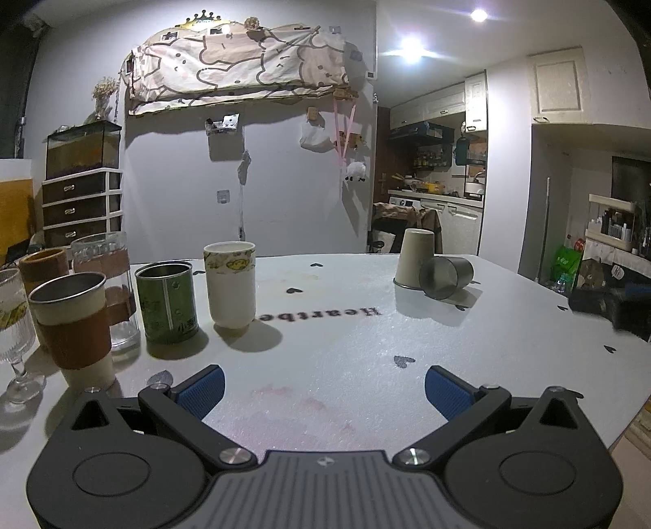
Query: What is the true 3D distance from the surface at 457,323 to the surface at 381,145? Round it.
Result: 3.3 m
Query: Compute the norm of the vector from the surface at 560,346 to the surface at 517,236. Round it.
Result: 1.6 m
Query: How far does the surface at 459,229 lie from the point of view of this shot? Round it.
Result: 2.2 m
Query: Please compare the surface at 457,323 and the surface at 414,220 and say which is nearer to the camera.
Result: the surface at 457,323
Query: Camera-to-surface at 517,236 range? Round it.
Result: 1.6 m
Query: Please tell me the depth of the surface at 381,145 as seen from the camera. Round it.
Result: 3.2 m
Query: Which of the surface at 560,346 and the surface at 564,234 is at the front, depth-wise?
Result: the surface at 560,346
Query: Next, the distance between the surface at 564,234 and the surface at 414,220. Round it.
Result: 1.2 m
